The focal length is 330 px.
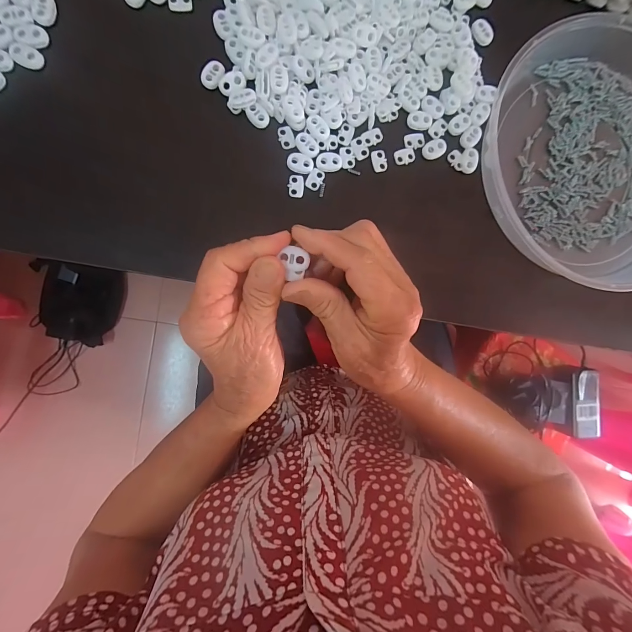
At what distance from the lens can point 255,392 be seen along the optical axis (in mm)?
215

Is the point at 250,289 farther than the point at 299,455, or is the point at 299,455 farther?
the point at 299,455

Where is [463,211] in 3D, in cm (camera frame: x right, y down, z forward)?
(13.7, -9.7, 30.4)

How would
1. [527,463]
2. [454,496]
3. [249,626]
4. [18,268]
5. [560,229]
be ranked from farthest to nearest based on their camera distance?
[18,268] → [560,229] → [527,463] → [454,496] → [249,626]

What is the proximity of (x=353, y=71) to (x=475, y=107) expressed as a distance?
11.8 cm

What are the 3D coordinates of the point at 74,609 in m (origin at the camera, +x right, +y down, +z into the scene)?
(-0.147, 0.178, 0.200)

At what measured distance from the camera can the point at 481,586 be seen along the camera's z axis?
18.0 centimetres

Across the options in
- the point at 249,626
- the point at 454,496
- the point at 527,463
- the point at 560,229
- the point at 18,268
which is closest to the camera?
the point at 249,626

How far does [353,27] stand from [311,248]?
22.1 centimetres

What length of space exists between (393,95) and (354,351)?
23.8 cm

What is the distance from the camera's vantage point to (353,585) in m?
0.174

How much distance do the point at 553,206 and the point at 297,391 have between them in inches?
12.30

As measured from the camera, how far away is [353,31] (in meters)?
0.276

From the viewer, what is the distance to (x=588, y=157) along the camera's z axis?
317 mm

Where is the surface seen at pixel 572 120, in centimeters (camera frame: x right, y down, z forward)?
(24.5, -18.7, 31.4)

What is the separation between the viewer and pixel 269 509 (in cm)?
21.9

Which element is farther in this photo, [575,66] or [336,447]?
[575,66]

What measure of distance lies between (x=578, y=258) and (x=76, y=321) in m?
1.074

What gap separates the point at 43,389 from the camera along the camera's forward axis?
93.2 centimetres

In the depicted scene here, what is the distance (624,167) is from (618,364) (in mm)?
1275

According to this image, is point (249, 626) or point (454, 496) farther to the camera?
point (454, 496)

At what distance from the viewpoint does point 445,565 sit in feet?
0.613

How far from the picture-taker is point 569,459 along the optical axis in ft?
4.173
